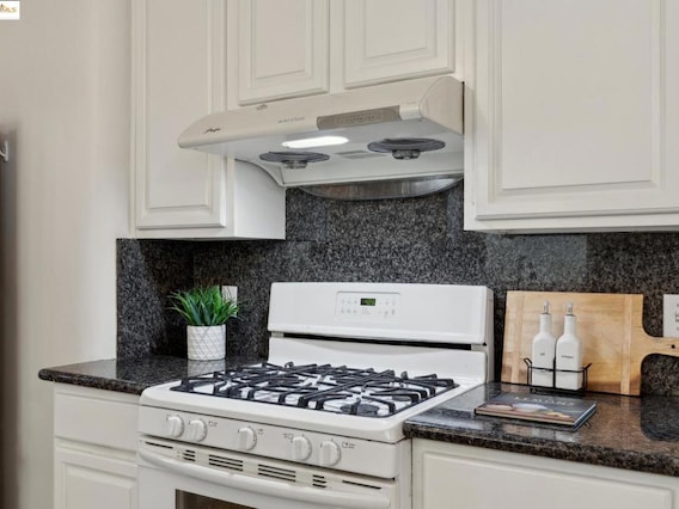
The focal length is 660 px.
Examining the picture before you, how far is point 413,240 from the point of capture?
215 centimetres

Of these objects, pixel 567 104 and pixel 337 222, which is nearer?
pixel 567 104

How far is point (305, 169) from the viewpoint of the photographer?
89.4 inches

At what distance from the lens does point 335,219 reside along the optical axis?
2313 millimetres

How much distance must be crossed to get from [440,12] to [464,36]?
96 millimetres

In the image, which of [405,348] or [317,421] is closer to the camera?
[317,421]

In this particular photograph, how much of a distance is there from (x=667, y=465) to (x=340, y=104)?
1099mm

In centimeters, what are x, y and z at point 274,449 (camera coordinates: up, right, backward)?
(-46, -15, -154)

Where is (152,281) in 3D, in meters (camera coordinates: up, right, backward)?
(-0.10, -0.70, -2.48)

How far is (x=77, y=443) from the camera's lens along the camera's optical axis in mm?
2079

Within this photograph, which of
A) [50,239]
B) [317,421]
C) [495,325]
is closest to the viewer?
[317,421]

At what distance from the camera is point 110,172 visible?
2325 mm

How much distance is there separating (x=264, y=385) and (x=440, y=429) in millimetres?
606

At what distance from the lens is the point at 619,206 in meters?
1.50

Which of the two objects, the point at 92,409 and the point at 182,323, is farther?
the point at 182,323

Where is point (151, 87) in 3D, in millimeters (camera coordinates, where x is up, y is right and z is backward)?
(578, -652, -2289)

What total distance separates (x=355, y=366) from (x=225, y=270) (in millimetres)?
744

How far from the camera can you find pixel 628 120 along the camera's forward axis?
58.9 inches

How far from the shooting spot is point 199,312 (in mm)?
2411

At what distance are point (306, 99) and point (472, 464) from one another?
1053 millimetres

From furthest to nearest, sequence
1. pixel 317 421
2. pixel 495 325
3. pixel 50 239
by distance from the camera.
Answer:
pixel 50 239 > pixel 495 325 > pixel 317 421

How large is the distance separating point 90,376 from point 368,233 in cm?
99

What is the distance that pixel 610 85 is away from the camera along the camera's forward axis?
4.98 ft
